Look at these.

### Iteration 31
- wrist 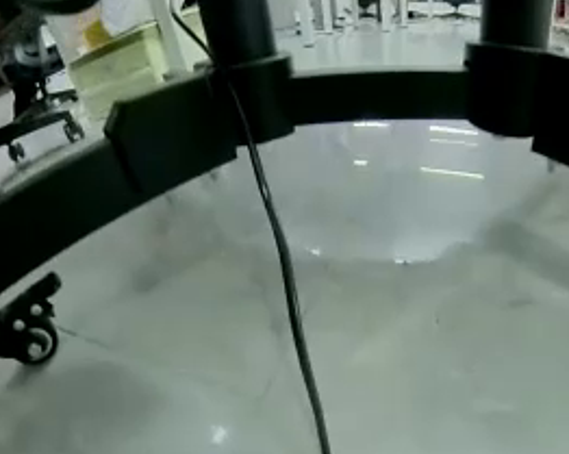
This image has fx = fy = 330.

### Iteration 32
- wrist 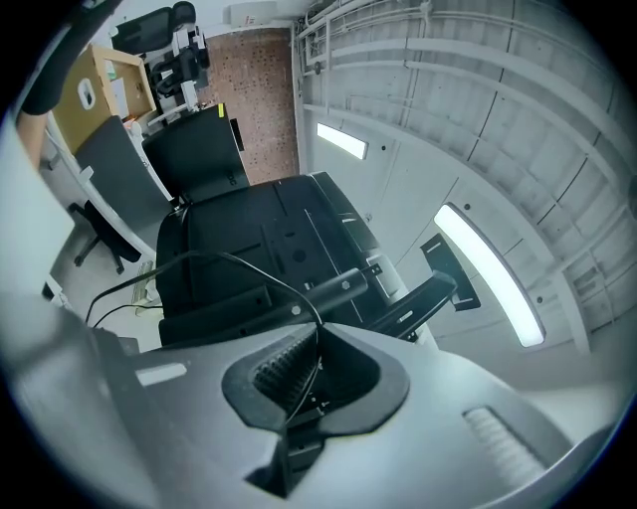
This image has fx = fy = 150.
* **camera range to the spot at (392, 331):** 26 centimeters.
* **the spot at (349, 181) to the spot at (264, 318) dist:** 256 centimeters.
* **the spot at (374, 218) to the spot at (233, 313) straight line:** 221 centimeters.
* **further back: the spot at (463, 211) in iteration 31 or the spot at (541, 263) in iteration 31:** The spot at (463, 211) in iteration 31.
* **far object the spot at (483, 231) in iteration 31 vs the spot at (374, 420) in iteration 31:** The spot at (483, 231) in iteration 31.
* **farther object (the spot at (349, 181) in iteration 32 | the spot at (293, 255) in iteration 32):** The spot at (349, 181) in iteration 32.
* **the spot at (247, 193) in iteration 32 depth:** 48 centimeters.
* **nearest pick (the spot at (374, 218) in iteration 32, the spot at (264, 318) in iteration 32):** The spot at (264, 318) in iteration 32.
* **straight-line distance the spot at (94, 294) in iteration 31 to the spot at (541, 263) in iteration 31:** 37 centimeters.
